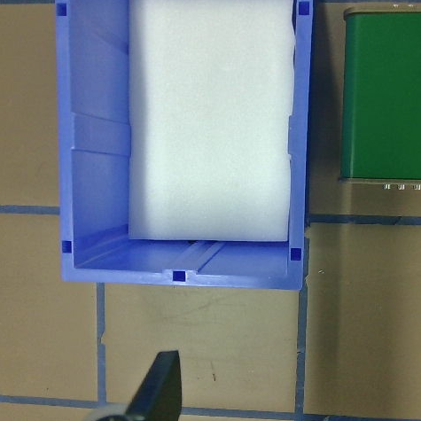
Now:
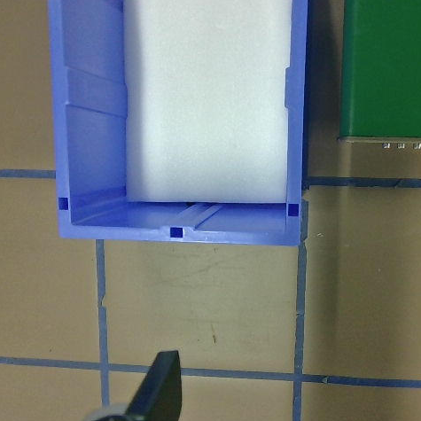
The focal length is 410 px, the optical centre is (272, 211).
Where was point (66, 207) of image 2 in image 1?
[69, 251]
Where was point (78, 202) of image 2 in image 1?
[81, 244]
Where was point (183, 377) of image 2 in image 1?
[182, 416]
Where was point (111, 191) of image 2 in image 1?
[113, 229]
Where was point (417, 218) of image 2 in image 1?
[417, 256]
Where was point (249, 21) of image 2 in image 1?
[252, 65]
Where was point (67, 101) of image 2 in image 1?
[73, 146]
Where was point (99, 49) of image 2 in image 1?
[105, 92]
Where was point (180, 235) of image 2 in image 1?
[183, 279]
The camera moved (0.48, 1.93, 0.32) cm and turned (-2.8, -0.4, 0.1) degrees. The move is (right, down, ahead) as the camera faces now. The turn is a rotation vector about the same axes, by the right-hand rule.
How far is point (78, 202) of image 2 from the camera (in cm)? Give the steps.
Match in image 1: (81, 244)
Lens distortion: small
Corrected for the turn = (81, 244) rotated by (2.8, 0.4, -0.1) degrees = (85, 224)
Disparity in y = 224 - 202 = 22 px
Pixels from centre = 224 - 211 = 13 px
Depth = (focal length * move down - pixels from centre * move ahead) / disparity = (410 * 1.93 - 13 * 0.32) / 22 = (791.3 - 4.16) / 22 = 787.14 / 22 = 35.8 cm
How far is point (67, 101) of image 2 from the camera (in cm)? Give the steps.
Match in image 1: (73, 146)
Lens distortion: small
Corrected for the turn = (73, 146) rotated by (2.8, 0.4, -0.1) degrees = (75, 126)
Disparity in y = 126 - 101 = 25 px
Pixels from centre = 126 - 211 = -85 px
Depth = (focal length * move down - pixels from centre * move ahead) / disparity = (410 * 1.93 - (-85) * 0.32) / 25 = (791.3 - (-27.2)) / 25 = 818.5 / 25 = 32.7 cm
